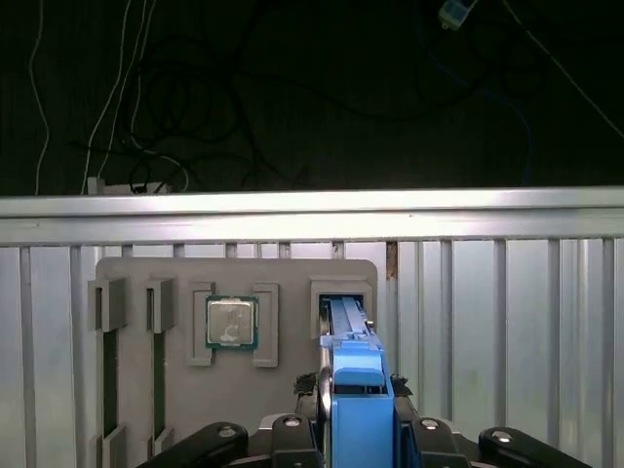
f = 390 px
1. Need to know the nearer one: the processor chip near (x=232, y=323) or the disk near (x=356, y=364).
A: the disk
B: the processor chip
A
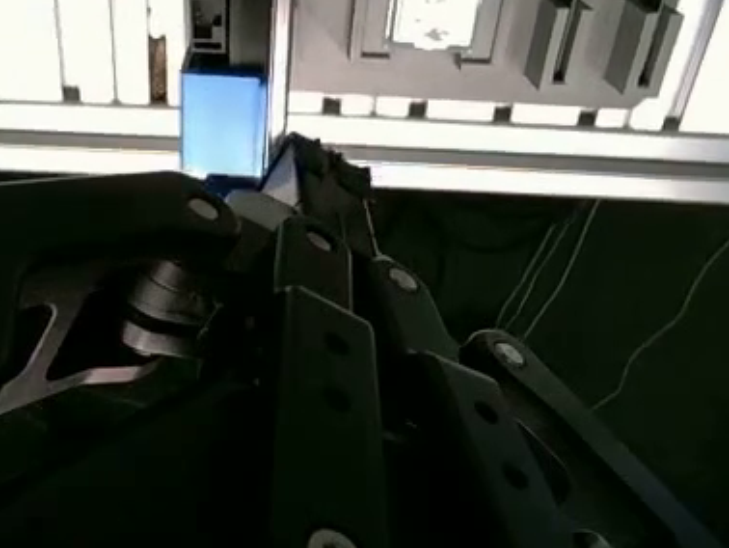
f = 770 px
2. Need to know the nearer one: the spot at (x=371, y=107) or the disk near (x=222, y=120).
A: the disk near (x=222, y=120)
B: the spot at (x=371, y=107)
A
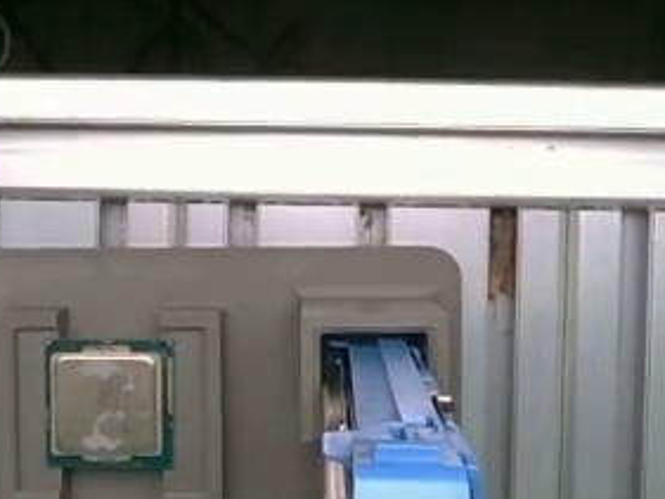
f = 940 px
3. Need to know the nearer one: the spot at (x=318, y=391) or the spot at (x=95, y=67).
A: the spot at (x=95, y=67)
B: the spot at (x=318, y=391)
B
